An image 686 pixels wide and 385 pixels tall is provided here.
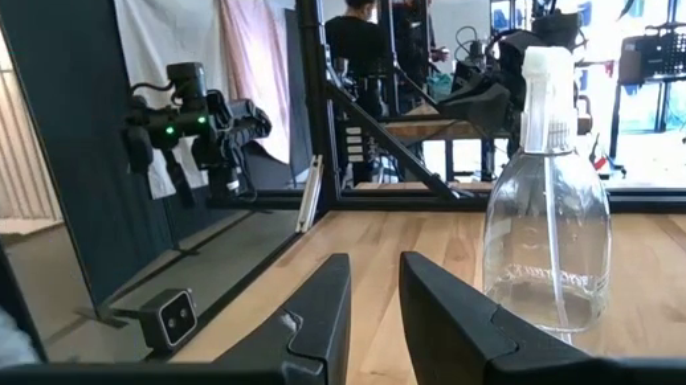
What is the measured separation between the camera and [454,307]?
7.6cm

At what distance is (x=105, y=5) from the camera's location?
2.180 meters

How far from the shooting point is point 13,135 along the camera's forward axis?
2.346 m

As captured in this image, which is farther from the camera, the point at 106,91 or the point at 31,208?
the point at 31,208

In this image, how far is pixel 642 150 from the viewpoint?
11.096ft

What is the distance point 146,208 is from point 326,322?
277.4 centimetres

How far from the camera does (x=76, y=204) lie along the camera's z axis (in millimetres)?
2170

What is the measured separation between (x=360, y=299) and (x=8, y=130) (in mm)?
2659

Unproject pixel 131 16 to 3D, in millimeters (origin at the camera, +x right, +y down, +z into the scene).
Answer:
(-1052, -877, 2160)

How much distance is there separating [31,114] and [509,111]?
2.151 metres

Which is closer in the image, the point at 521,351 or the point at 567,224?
the point at 521,351

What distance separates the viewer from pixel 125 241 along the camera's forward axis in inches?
97.04

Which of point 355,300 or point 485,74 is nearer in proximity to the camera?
point 355,300

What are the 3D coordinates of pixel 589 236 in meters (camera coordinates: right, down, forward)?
(0.149, 0.026, 0.258)

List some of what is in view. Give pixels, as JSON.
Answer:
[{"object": "clear spray bottle", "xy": [547, 218]}]

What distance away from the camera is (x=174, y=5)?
2.311 meters

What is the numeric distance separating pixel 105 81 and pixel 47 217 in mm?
1090

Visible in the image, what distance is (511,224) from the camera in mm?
270
